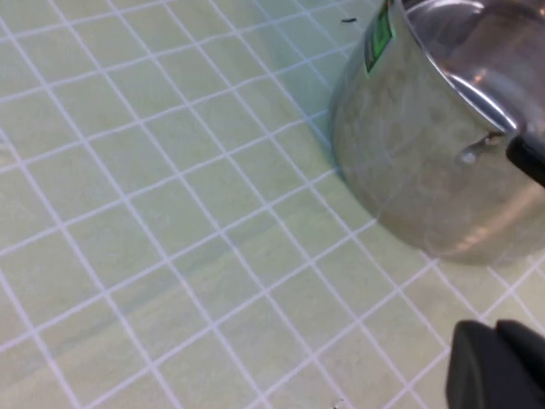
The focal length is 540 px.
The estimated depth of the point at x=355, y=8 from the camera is 19.4 in.
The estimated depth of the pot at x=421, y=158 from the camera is 12.5 in.
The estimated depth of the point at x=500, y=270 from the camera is 15.6 in.
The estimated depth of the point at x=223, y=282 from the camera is 12.7 in.
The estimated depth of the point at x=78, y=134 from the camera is 13.4 in.
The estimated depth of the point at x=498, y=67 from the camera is 18.1 in.
